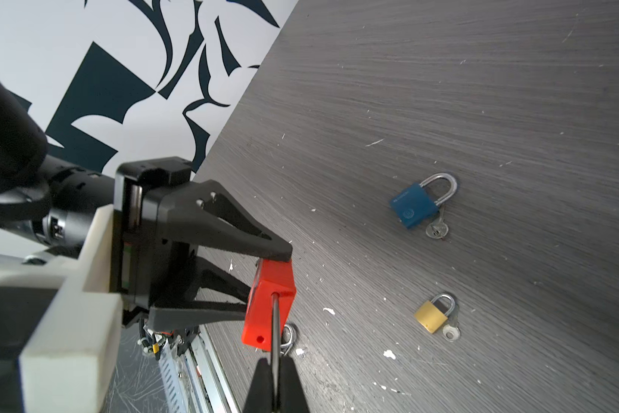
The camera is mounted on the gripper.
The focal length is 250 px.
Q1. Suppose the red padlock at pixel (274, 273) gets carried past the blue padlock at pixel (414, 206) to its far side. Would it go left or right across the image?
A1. right

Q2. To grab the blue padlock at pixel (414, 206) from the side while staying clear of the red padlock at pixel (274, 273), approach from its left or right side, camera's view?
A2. right

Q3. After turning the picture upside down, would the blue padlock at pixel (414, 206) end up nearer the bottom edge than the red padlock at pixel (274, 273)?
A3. yes

